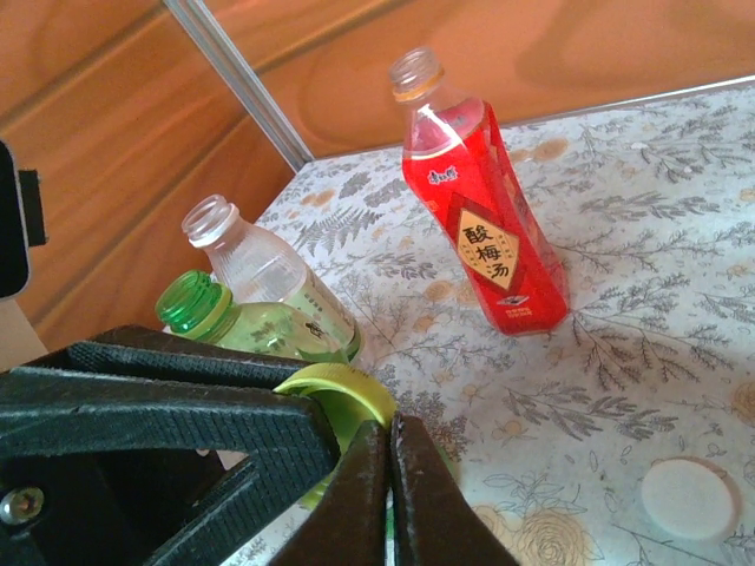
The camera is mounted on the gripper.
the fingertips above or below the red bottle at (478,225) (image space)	below
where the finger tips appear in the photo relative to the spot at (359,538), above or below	above
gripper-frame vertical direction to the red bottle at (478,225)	down
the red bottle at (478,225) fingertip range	0.211 m
